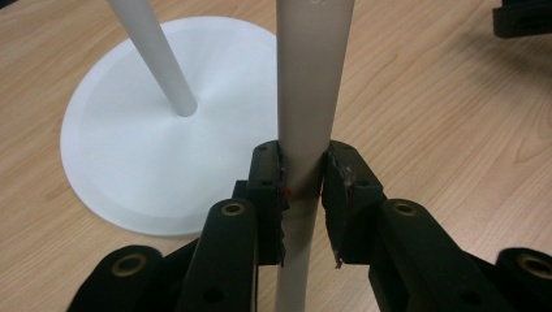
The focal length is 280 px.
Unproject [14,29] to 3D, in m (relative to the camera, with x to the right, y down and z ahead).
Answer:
(-0.272, -0.132, 0.294)

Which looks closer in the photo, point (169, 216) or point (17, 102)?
point (169, 216)

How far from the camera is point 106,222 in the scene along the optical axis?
8.21 inches

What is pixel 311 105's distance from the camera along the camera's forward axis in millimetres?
82

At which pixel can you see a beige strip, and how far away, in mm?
(311,98), 80 mm

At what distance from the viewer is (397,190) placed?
0.205 m

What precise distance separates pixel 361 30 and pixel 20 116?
0.323m

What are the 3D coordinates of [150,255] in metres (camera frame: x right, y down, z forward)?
(-0.027, 0.022, 0.061)

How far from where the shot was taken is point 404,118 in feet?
0.749

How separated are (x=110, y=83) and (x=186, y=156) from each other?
4.20 inches

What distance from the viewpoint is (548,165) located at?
0.207 metres

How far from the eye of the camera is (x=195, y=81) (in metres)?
0.244

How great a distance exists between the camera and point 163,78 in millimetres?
194

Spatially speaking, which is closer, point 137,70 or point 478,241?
point 478,241

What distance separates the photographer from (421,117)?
0.749ft

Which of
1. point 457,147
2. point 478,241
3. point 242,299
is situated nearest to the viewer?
point 242,299

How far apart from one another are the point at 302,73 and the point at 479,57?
0.255 meters

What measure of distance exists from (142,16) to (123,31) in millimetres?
164
